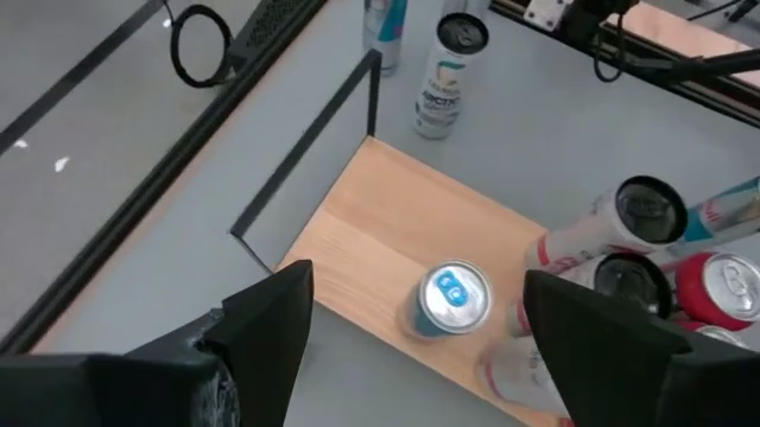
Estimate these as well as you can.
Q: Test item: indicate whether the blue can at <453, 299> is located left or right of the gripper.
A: The blue can at <453, 299>? right.
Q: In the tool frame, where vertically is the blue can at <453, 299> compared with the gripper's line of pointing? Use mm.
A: Roughly 87 mm down.
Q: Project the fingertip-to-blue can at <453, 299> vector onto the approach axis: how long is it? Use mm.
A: 130 mm more.
